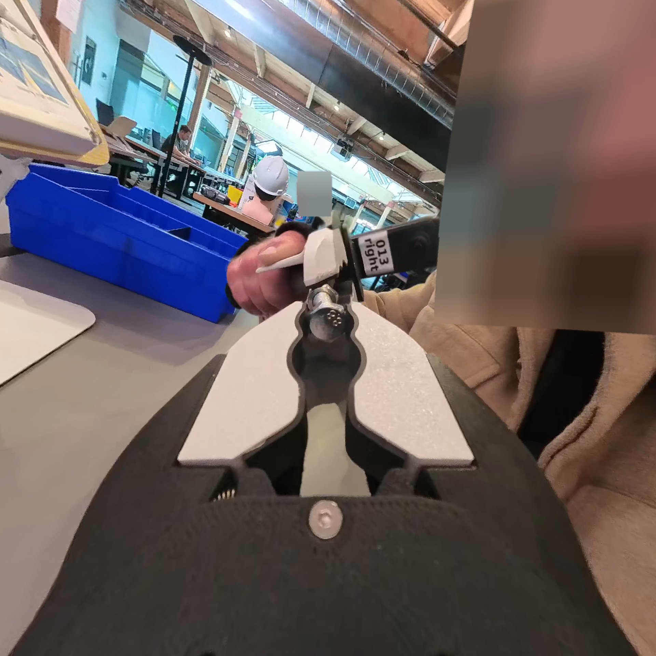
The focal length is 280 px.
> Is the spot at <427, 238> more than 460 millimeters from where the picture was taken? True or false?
false
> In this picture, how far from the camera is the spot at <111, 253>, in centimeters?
36.0 centimeters
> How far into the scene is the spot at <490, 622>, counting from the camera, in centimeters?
3.8 centimeters
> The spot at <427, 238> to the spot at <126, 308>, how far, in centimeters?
36.3 centimeters
